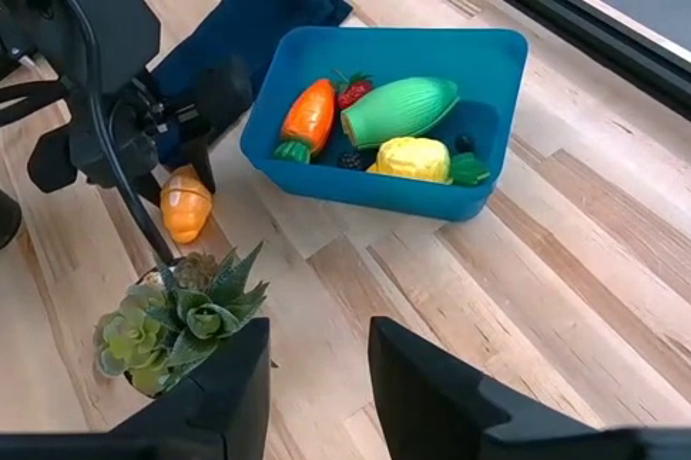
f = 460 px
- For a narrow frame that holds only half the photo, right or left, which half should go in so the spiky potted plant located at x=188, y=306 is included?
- Left
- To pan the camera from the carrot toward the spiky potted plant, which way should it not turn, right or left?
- Right
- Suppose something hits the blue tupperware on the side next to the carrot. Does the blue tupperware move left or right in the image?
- Right
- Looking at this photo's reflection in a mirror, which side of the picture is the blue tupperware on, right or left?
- Left
